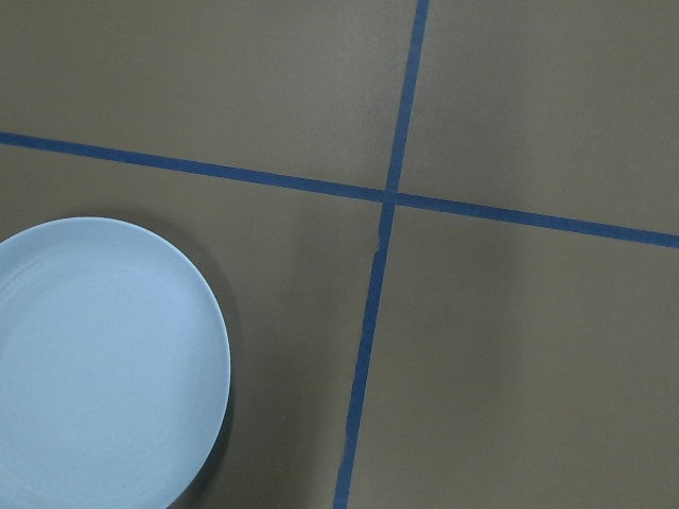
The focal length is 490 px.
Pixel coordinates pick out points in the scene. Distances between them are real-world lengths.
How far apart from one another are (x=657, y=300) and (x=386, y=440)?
232mm

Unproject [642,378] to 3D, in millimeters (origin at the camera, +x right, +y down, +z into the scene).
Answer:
(224, 93, 364)

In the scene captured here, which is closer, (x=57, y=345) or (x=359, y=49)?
(x=57, y=345)

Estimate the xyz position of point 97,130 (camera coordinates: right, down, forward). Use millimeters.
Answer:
(-206, -103, 414)

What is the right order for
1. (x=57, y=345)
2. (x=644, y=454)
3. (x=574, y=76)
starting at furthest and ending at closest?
1. (x=574, y=76)
2. (x=57, y=345)
3. (x=644, y=454)

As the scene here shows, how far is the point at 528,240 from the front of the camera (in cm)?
38.6

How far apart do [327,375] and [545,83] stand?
11.83 inches

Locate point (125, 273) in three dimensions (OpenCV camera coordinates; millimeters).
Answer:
(-169, 16, 386)

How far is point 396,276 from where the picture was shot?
38.3cm

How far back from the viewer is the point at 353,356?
1.223ft

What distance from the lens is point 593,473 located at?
35.2cm

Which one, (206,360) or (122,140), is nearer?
(206,360)

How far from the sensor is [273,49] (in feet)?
1.392

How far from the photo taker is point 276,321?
1.246 feet

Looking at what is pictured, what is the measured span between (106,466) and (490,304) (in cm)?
31.1

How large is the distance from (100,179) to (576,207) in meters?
0.388

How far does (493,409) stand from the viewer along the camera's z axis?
1.190 ft

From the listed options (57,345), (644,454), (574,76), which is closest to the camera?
(644,454)

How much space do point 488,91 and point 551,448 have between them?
0.284 meters

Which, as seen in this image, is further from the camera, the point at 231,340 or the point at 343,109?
the point at 343,109

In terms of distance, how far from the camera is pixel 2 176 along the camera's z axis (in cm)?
40.9

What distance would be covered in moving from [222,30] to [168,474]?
364mm

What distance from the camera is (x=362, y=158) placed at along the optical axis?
0.403m
